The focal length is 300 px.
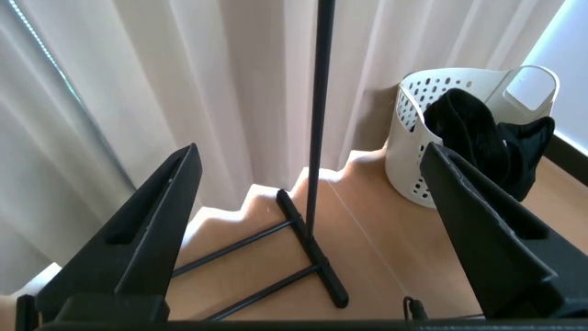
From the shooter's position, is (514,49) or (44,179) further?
(514,49)

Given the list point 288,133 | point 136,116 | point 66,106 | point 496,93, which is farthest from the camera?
point 496,93

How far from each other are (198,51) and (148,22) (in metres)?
0.095

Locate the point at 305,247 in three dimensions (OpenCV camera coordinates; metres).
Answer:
(0.043, 0.253, 0.908)

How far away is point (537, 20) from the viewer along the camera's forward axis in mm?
988

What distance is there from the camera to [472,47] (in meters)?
0.965

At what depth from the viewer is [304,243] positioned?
91.2cm

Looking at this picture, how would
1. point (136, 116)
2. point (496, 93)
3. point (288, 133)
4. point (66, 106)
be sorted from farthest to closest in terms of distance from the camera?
1. point (496, 93)
2. point (288, 133)
3. point (136, 116)
4. point (66, 106)

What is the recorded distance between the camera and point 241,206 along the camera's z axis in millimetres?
972

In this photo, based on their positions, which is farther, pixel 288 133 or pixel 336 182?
pixel 336 182

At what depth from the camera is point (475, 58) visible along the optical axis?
1006mm

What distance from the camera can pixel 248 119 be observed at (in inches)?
31.85

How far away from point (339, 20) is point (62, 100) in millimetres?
568

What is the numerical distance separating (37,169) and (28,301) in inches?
17.36

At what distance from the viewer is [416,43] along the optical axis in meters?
0.838

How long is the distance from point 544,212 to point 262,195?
3.135 ft

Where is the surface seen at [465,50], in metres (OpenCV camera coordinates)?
(0.562, -0.366, 0.966)

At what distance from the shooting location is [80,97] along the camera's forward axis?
1.602ft

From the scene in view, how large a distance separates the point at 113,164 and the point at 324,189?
2.195ft

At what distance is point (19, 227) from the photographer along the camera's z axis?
619 millimetres

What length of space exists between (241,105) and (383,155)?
63.7 centimetres

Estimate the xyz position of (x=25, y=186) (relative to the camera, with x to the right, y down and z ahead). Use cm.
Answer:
(-53.3, 4.6, 60.0)
